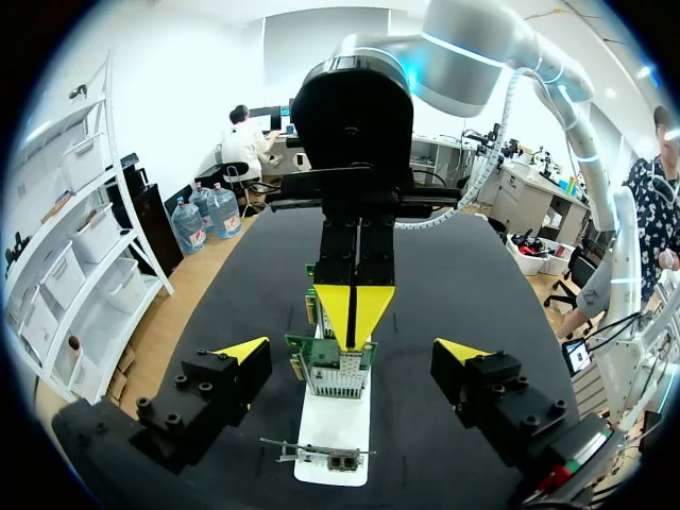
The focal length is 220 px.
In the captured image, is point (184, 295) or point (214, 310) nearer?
point (214, 310)

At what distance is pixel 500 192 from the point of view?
166.4 centimetres

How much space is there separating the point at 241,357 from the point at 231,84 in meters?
3.351

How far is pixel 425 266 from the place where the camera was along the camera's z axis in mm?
439

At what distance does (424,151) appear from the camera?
2.411 metres

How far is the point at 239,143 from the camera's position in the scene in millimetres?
1674

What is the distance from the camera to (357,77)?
0.077 m

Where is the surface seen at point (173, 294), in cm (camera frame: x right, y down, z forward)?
(-129.1, 25.6, 124.6)

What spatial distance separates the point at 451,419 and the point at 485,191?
2674mm

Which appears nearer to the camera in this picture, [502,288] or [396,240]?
[502,288]

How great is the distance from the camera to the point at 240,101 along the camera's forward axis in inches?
89.35

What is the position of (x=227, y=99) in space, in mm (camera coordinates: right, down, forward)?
(-1578, -2070, 2002)

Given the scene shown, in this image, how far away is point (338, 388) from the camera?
0.647ft

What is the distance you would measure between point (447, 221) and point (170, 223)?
204.2 cm

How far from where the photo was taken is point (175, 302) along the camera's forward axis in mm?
1201

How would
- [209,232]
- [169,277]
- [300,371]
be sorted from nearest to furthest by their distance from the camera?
[300,371], [169,277], [209,232]

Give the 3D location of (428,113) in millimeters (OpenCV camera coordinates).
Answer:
(980, -1834, 2234)

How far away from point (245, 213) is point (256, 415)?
7.376ft

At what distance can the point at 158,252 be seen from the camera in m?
1.264

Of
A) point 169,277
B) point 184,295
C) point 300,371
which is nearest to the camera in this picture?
point 300,371

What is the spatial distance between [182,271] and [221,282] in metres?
1.531

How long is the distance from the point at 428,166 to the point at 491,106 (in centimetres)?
134.5

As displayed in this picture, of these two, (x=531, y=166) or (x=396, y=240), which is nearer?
(x=396, y=240)
